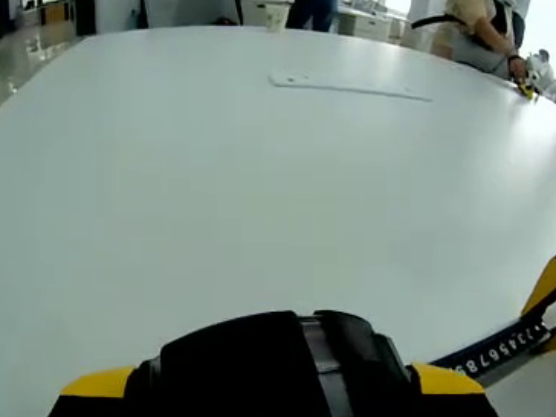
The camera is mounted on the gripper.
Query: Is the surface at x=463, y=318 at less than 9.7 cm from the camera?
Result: no
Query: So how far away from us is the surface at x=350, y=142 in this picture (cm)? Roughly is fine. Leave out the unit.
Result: 35
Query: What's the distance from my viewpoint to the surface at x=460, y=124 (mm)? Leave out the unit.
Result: 480
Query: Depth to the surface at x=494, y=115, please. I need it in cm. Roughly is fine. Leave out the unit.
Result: 59
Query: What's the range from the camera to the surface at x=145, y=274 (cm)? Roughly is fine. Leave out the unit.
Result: 18
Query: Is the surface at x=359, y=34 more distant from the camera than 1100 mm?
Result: yes
